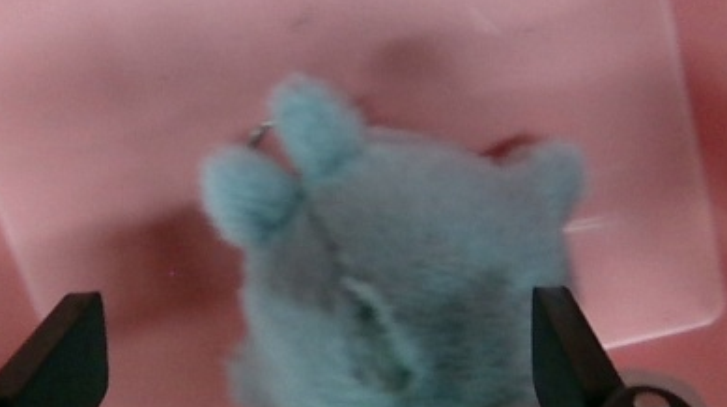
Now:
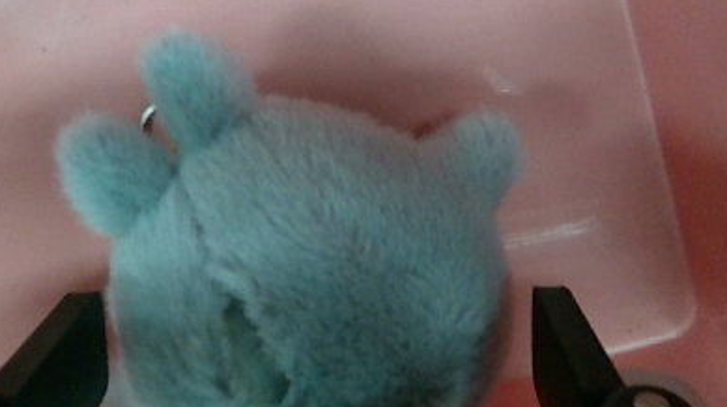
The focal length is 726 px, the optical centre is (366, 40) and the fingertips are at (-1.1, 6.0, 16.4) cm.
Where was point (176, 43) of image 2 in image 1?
[303, 87]
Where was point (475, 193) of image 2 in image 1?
[551, 211]
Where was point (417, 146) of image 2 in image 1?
[503, 175]
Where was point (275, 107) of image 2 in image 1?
[384, 141]
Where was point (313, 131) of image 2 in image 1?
[419, 165]
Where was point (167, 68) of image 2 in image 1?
[293, 109]
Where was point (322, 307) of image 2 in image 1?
[438, 313]
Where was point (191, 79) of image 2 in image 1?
[314, 118]
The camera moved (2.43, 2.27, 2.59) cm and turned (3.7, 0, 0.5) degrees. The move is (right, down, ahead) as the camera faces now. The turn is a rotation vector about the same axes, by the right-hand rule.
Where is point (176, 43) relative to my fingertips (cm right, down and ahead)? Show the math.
Match in image 1: (303, 87)
Lens distortion: small
Corrected for the turn = (303, 87) rotated by (-3.7, 0, -0.5) degrees = (303, 135)
Disparity in x = 303 − 176 = 127 px
Pixels from centre = 303 − 366 = -63 px
Depth = (focal length × move right − pixels from centre × move ahead) ÷ disparity = (726 × 2.43 − (-63) × 2.59) ÷ 127 = (1764.18 − (-163.17)) ÷ 127 = 1927.35 ÷ 127 = 15.2 cm
Right of the camera = (x − centre x) × depth ÷ focal length = (176 − 366) × 15.2 ÷ 726 = -4.0 cm
Down from the camera = (y − centre y) × depth ÷ focal length = (43 − 40) × 15.2 ÷ 726 = 0.1 cm
From the fingertips = (right, down, depth) − fingertips = (-4.0, 0.1, 15.2) − (-1.1, 6.0, 16.4) = (-2.9, -5.9, -1.2) cm
Between the fingers? no
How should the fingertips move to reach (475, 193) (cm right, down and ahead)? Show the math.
Match in image 1: (551, 211)
Lens distortion: small
Corrected for the turn = (551, 211) rotated by (-3.7, 0, -0.5) degrees = (556, 260)
Disparity in x = 556 − 475 = 81 px
Pixels from centre = 556 − 366 = 190 px
Depth = (focal length × move right − pixels from centre × move ahead) ÷ disparity = (726 × 2.43 − 190 × 2.59) ÷ 81 = (1764.18 − 492.1) ÷ 81 = 1272.08 ÷ 81 = 15.7 cm
Right of the camera = (x − centre x) × depth ÷ focal length = (475 − 366) × 15.7 ÷ 726 = 2.4 cm
Down from the camera = (y − centre y) × depth ÷ focal length = (193 − 40) × 15.7 ÷ 726 = 3.3 cm
From the fingertips = (right, down, depth) − fingertips = (2.4, 3.3, 15.7) − (-1.1, 6.0, 16.4) = (3.5, -2.7, -0.7) cm
Between the fingers? no
